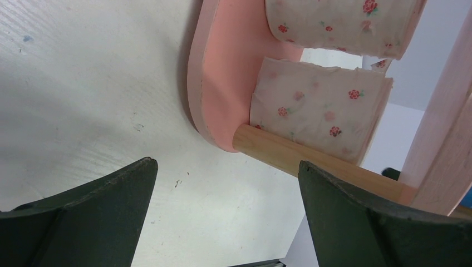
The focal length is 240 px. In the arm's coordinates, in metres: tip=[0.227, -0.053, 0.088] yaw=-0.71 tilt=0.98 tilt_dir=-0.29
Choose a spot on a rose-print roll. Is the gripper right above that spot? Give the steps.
Rose-print roll: pixel (359, 27)
Spot straight below the gripper: (145, 125)
Offset right in the picture ≈ 0.125 m
Offset up in the picture ≈ 0.069 m
Picture right, in the arm's axes = (cos(yaw), sin(yaw)) = (cos(-0.71), sin(-0.71)) = (0.758, -0.652)
Picture up, in the arm's axes = (-sin(yaw), cos(yaw)) = (0.652, 0.758)
Move = offset right · picture right + offset up · picture up = 0.125 · (0.758, -0.652) + 0.069 · (0.652, 0.758) = (0.140, -0.029) m
Target = tip + move = (0.227, -0.053) + (0.140, -0.029) = (0.367, -0.082) m
Length of the move = √(0.140² + (-0.029)²) = 0.143 m
Lined up (within 0.02 m)? 0.143 ≥ 0.02, so no
